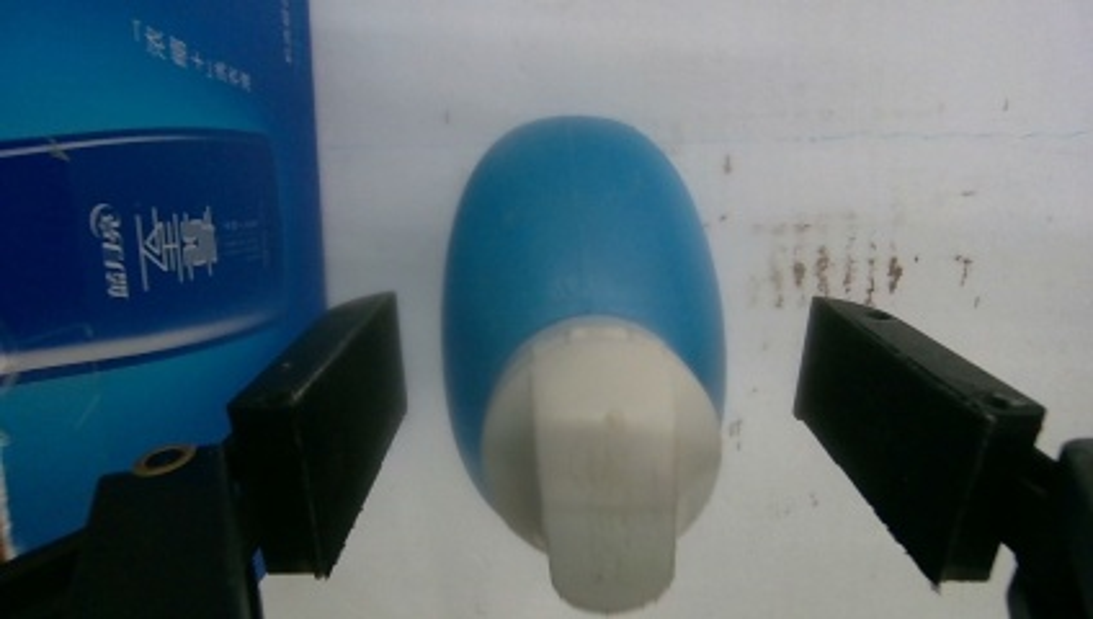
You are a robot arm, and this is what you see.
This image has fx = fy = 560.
Give your best guess for how wide the white cap at x=601, y=439 is.
(A) 3.2 cm
(B) 1.8 cm
Answer:
A
